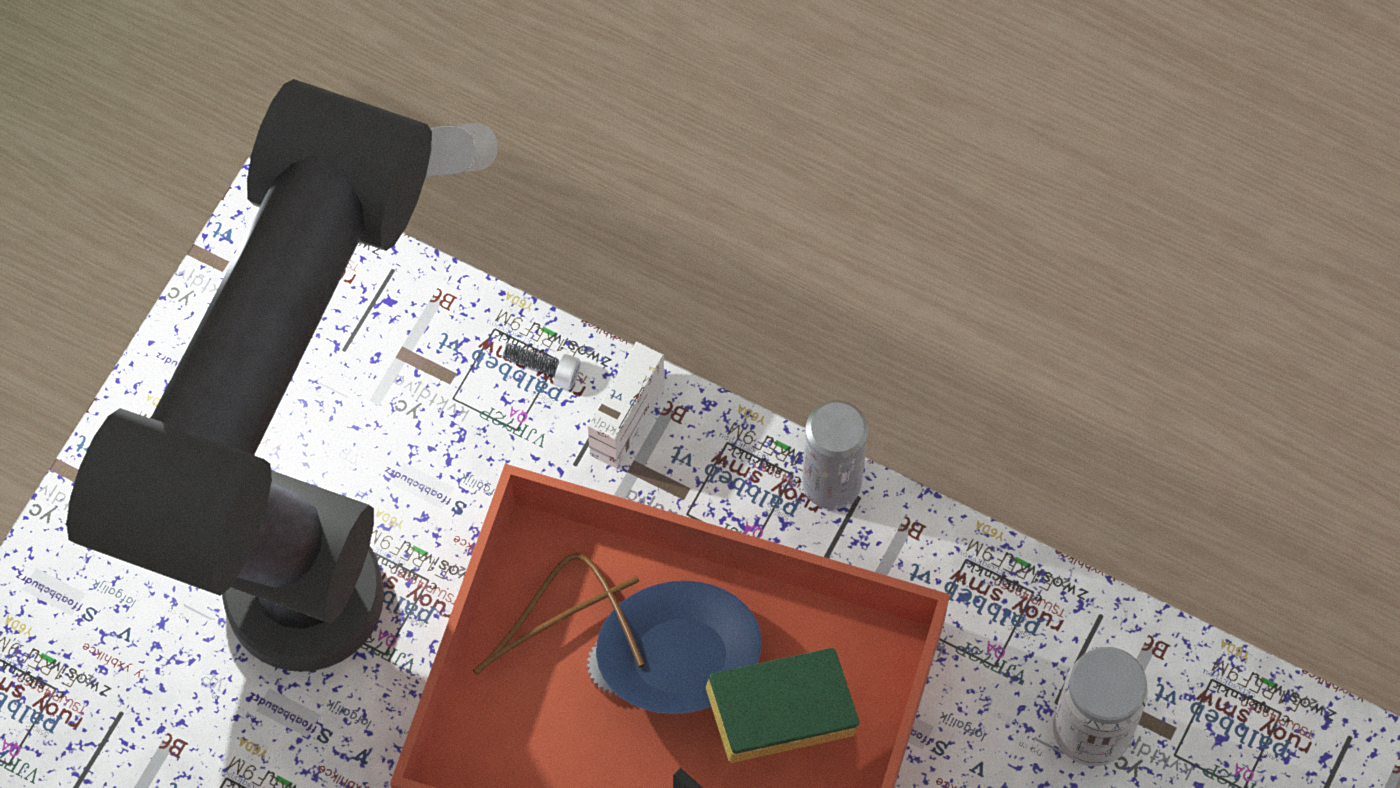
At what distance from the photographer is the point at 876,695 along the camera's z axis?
119.23 inches

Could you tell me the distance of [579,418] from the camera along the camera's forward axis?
312.9 centimetres

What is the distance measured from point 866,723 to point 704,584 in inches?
7.28

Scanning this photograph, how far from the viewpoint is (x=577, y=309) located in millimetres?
4007

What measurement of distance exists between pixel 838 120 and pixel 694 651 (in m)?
1.220

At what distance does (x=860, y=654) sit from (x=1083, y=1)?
1.349 m

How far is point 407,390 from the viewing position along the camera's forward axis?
3.139 meters

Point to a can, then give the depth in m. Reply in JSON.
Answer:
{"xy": [834, 454], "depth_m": 2.974}

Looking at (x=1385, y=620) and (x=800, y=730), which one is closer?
(x=800, y=730)

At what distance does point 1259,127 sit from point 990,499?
1.863 ft

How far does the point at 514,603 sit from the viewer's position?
3.060 m

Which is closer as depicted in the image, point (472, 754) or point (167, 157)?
point (472, 754)

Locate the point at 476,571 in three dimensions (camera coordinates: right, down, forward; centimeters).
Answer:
(-19.1, 15.2, 299.9)

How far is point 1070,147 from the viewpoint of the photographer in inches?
160.83

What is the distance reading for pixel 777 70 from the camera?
4.123 meters

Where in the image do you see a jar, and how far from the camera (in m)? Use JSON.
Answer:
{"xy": [1100, 706], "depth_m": 2.890}

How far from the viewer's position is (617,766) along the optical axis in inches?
118.29

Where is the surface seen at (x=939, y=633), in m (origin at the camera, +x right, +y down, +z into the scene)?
(0.205, 0.205, 3.008)

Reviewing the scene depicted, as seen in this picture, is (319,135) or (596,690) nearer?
(319,135)
